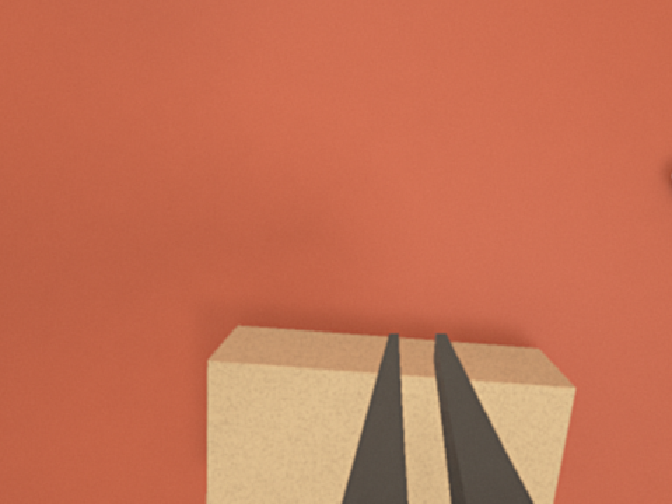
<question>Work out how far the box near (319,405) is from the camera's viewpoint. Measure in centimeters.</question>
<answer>19.5 centimetres</answer>
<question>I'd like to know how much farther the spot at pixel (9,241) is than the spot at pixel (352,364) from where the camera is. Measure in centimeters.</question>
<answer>4.4 centimetres</answer>
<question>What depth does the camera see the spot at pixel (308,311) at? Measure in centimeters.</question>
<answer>23.4 centimetres</answer>
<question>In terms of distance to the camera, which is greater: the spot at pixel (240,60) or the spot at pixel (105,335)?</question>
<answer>The spot at pixel (105,335)</answer>
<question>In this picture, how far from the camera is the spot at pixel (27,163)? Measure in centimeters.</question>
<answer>23.2 centimetres</answer>
